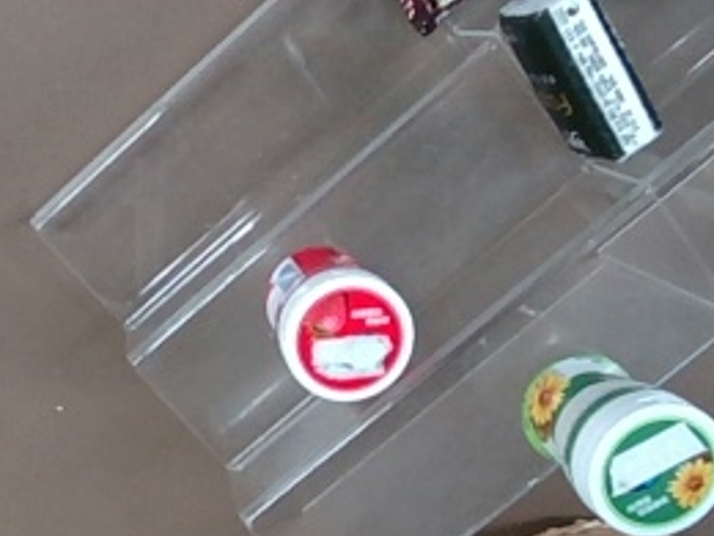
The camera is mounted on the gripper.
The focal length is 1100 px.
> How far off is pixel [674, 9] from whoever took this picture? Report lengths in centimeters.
Close to 61.6cm.
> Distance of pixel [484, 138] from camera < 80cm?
Yes
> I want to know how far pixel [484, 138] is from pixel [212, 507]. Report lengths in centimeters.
Approximately 25.7cm.
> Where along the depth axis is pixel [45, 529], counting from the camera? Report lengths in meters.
Somewhere near 0.613m.
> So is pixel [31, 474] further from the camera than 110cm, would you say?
No
